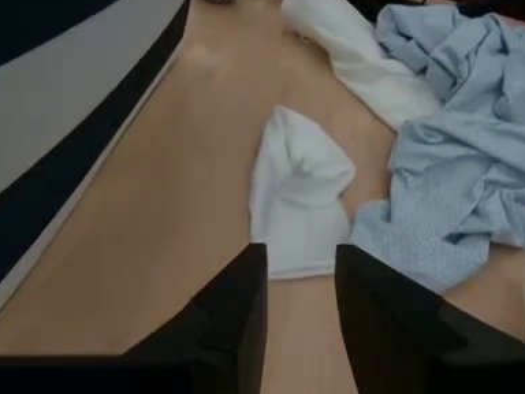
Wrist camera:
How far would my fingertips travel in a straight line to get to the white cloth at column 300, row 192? Looks like 10.0 inches.
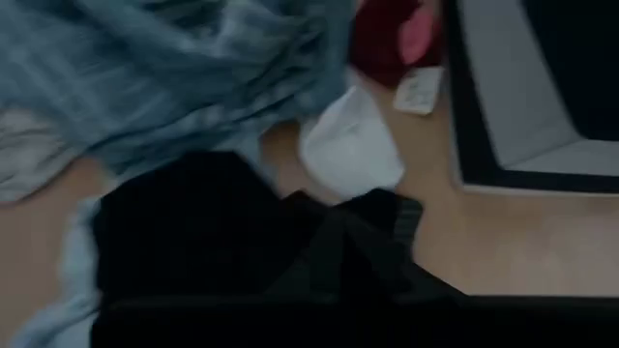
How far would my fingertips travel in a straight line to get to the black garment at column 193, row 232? Looks like 5.9 inches.
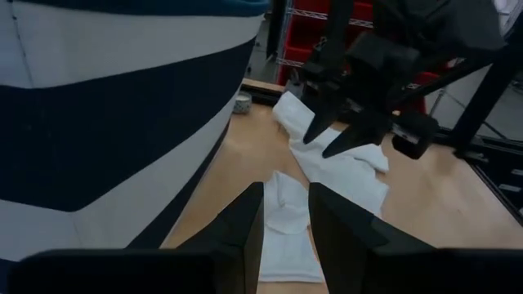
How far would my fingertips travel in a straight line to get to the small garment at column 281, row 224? Looks like 9.7 inches.
